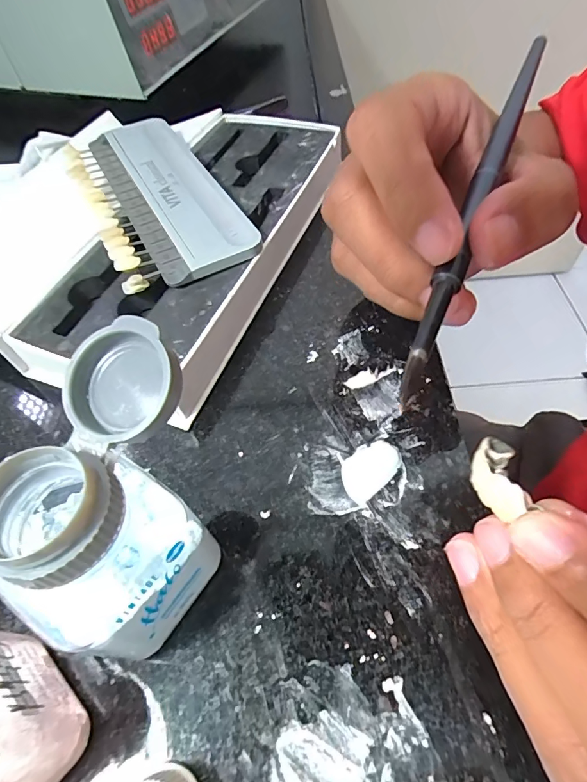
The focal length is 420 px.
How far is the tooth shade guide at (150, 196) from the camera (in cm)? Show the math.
Endpoints: (124, 125), (199, 280)
Actual size ≈ 9.0 cm
Apparent size = √((199 - 124)² + (280 - 125)²) = 172 px
Depth = focal length · actual size / apparent size = 420 · 9.0 / 172 = 22.0 cm
